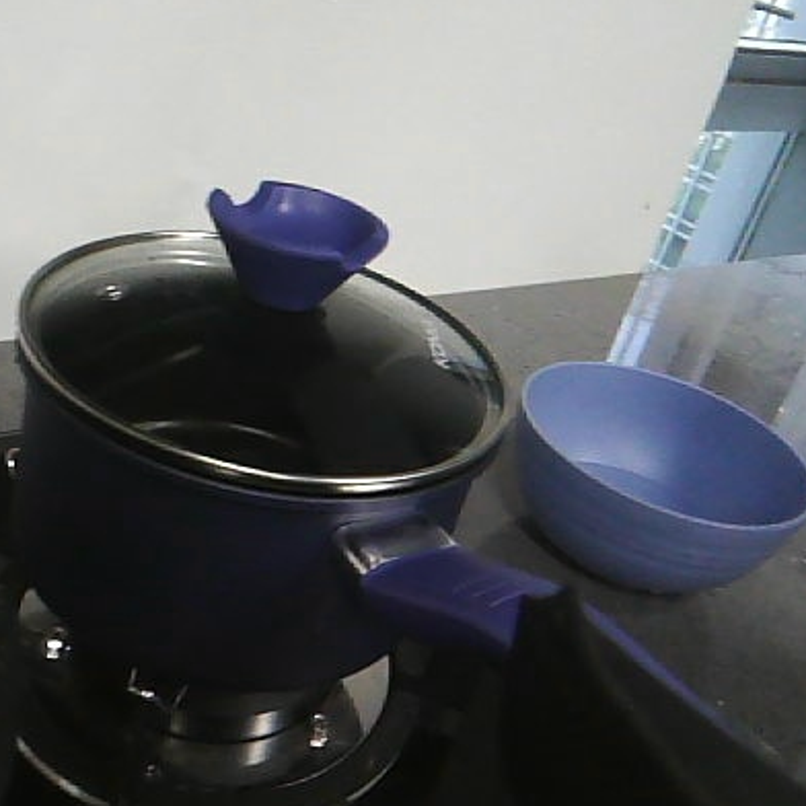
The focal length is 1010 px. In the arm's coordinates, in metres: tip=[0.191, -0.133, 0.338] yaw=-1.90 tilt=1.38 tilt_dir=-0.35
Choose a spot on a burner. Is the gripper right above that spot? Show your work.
Burner: pixel (163, 755)
Going straight down, the gripper lands: below the picture
Offset right in the picture ≈ -0.002 m
Offset up in the picture ≈ 0.151 m
Picture right, in the arm's axes = (cos(yaw), sin(yaw)) = (cos(-1.90), sin(-1.90)) = (-0.323, -0.946)
Picture up, in the arm's axes = (-sin(yaw), cos(yaw)) = (0.946, -0.323)
Move = offset right * picture right + offset up * picture up = -0.002 * (-0.323, -0.946) + 0.151 * (0.946, -0.323) = (0.143, -0.047) m
Goal = tip + move = (0.191, -0.133) + (0.143, -0.047) = (0.334, -0.180) m
Distance to move = sqrt(0.143^2 + (-0.047)^2) = 0.151 m
Lined up (within 0.02 m)? 0.151 >= 0.02, so no
